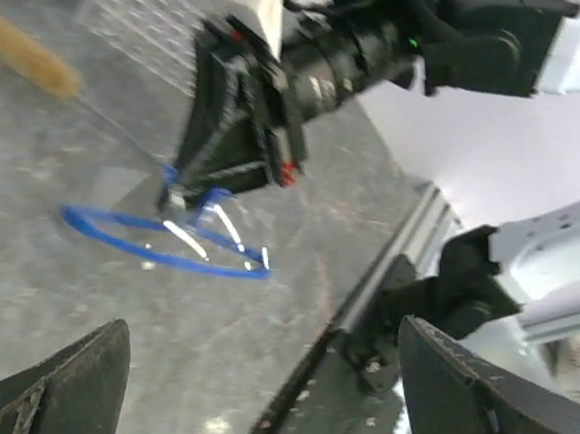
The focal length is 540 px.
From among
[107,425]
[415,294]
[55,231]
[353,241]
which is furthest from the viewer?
[353,241]

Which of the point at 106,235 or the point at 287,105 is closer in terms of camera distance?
the point at 287,105

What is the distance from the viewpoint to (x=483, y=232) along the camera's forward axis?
1.717 ft

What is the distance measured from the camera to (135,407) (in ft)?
1.141

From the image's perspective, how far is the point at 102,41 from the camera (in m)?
0.461

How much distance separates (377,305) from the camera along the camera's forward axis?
581 millimetres

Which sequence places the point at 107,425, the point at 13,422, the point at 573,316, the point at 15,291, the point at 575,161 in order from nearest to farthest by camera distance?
1. the point at 13,422
2. the point at 107,425
3. the point at 15,291
4. the point at 575,161
5. the point at 573,316

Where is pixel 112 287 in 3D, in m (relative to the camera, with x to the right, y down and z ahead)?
(-0.125, 0.050, 0.372)

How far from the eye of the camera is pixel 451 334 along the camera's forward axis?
1.712 ft

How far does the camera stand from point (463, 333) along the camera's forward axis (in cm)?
51.8

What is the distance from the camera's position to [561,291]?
79.7 centimetres

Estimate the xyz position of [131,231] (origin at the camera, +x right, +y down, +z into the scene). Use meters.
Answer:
(-0.120, 0.011, 0.403)

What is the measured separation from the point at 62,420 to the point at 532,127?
29.91 inches

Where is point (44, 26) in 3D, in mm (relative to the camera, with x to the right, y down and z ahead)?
(-191, -148, 424)

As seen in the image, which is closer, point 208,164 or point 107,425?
point 107,425

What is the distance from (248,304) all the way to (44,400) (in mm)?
375

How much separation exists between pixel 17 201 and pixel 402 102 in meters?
0.587

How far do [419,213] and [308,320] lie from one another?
321 mm

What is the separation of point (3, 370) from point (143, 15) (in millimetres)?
314

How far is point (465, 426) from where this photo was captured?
0.097 meters

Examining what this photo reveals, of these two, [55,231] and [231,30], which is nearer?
[231,30]

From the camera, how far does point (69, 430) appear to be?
0.099m

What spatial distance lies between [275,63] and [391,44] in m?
0.090
